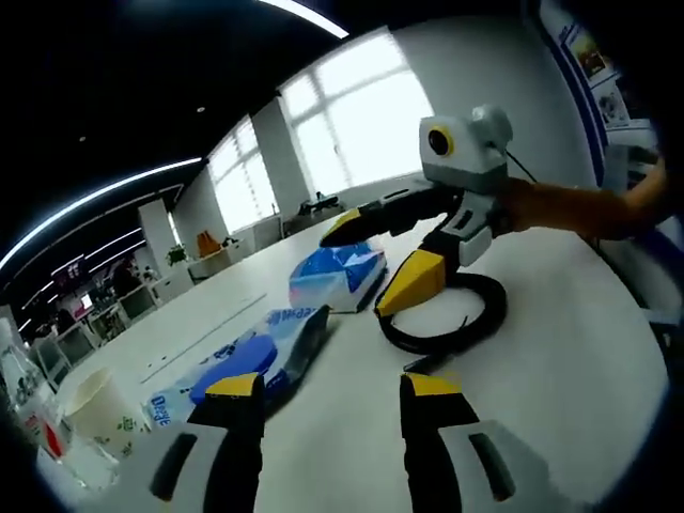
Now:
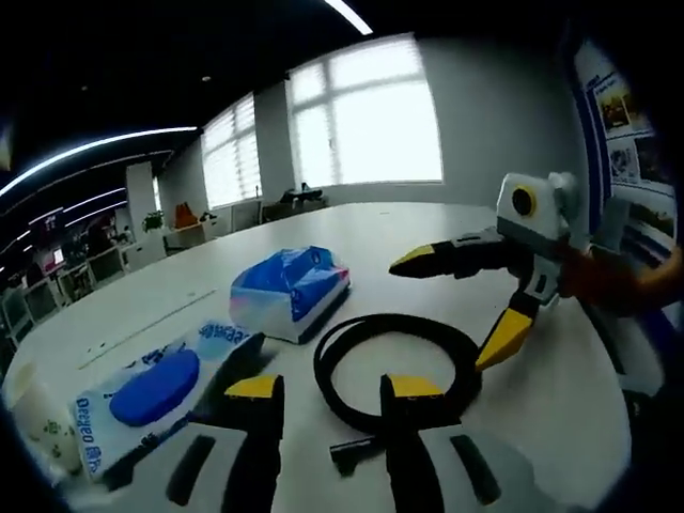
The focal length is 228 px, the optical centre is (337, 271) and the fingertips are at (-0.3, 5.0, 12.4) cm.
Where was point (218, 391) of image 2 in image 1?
[300, 357]
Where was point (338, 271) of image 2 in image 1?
[376, 254]
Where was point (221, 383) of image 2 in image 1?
[301, 350]
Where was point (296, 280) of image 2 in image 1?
[344, 262]
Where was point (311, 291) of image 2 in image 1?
[358, 269]
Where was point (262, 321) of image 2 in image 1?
[322, 299]
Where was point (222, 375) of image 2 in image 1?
[301, 344]
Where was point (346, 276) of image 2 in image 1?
[383, 256]
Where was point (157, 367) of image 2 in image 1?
[233, 355]
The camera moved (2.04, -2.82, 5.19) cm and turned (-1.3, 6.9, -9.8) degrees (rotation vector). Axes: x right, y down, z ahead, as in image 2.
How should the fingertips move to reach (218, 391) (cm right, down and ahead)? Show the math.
In image 1: (300, 357)
Lens distortion: too large to triangulate
Depth by eye ≈ 13.3 cm
Right of the camera ≈ -8.7 cm
Down from the camera ≈ 8.7 cm
Offset = (right, down, depth) − fingertips = (-8.7, 8.7, 13.3) − (-0.3, 5.0, 12.4) = (-8.4, 3.7, 0.9) cm
Between the fingers? no
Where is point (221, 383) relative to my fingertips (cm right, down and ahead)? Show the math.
In image 1: (301, 350)
Lens distortion: too large to triangulate
Depth by eye ≈ 13.9 cm
Right of the camera ≈ -8.6 cm
Down from the camera ≈ 8.3 cm
Offset = (right, down, depth) − fingertips = (-8.6, 8.3, 13.9) − (-0.3, 5.0, 12.4) = (-8.3, 3.3, 1.5) cm
Between the fingers? no
